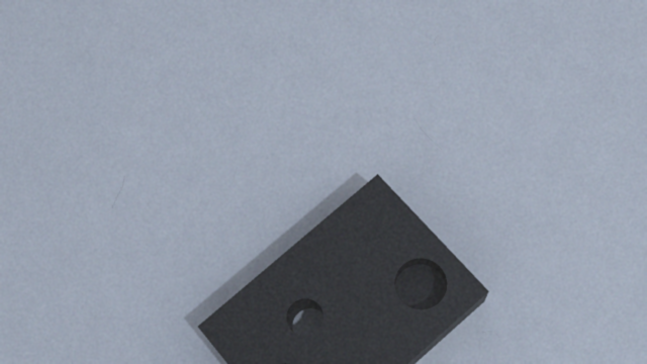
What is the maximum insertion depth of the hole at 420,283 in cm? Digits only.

1.2

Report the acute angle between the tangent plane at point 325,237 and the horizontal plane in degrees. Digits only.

0

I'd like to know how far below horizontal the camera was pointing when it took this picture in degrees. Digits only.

71

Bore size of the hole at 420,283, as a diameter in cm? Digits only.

2.4

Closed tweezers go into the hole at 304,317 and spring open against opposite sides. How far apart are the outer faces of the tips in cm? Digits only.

1.7

